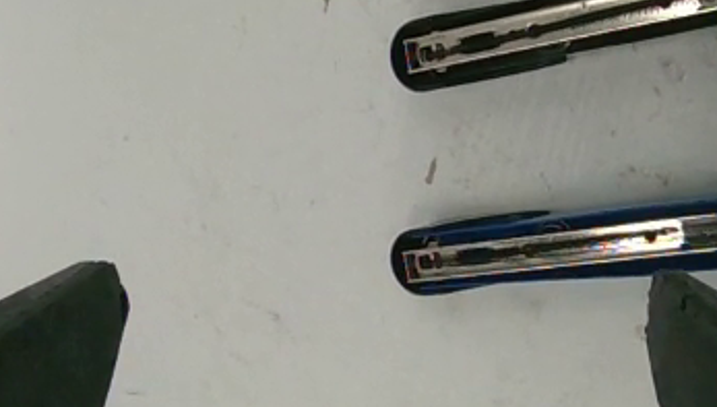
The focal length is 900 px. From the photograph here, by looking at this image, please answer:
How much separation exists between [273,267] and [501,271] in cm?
14.8

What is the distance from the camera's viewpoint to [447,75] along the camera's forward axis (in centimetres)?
34.0

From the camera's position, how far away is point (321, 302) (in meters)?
0.44

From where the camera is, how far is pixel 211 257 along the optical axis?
479 mm

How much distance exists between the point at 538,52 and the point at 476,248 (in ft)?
0.26

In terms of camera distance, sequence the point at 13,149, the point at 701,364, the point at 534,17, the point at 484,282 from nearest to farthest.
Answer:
the point at 701,364 < the point at 534,17 < the point at 484,282 < the point at 13,149

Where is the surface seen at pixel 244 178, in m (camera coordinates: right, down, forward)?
(-0.056, -0.013, 0.453)

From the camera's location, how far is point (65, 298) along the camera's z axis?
0.421 feet

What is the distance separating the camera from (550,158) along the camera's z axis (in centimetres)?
34.8

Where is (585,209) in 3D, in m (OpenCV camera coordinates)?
(0.088, 0.002, 0.342)

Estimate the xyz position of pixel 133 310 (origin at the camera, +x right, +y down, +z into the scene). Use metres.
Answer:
(-0.129, 0.062, 0.527)

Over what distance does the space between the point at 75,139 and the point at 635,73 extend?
0.34 m

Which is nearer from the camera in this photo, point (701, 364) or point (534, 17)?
point (701, 364)

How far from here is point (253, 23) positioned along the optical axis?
0.43 m

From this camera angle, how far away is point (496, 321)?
1.236 feet

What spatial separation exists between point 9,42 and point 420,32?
32.1cm

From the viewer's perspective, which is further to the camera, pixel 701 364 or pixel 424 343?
pixel 424 343

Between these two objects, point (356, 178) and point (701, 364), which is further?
point (356, 178)

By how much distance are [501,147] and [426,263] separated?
0.183 ft

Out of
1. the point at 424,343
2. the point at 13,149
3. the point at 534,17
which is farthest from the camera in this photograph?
the point at 13,149

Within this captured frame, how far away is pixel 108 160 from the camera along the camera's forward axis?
0.52 m

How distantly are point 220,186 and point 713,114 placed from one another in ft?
0.83

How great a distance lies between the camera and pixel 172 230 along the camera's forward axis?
494mm
